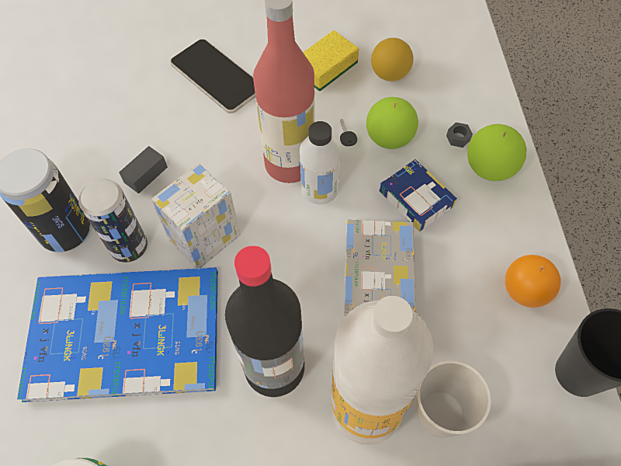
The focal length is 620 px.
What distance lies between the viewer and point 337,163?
830 mm

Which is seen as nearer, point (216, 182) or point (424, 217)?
point (216, 182)

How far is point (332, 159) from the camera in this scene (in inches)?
32.12

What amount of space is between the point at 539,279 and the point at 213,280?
417 millimetres

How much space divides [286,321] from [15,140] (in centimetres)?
60.7

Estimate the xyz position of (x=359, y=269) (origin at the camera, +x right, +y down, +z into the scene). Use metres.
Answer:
(0.064, 0.047, 0.808)

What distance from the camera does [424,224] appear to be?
2.838ft

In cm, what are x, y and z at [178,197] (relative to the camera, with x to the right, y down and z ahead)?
(-16.3, -4.4, 77.4)

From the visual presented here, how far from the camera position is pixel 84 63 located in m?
1.036

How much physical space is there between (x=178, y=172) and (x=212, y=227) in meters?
0.168

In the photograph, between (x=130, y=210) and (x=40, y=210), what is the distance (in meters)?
0.107

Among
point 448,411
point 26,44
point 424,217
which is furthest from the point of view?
point 26,44

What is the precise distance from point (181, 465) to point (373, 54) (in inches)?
25.66

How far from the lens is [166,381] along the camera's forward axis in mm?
763

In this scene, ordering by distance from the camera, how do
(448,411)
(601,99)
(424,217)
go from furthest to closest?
(601,99) → (424,217) → (448,411)

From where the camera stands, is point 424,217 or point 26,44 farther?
point 26,44

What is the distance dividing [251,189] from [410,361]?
46.1 centimetres

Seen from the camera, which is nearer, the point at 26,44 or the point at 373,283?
the point at 373,283

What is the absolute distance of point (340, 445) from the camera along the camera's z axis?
739mm

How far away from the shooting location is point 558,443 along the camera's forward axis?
73.7 cm

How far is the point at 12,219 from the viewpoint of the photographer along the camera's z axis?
89.3 cm

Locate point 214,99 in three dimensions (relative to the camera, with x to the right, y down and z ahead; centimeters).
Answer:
(-15.1, -21.1, 98.5)

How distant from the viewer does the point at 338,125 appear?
967 millimetres
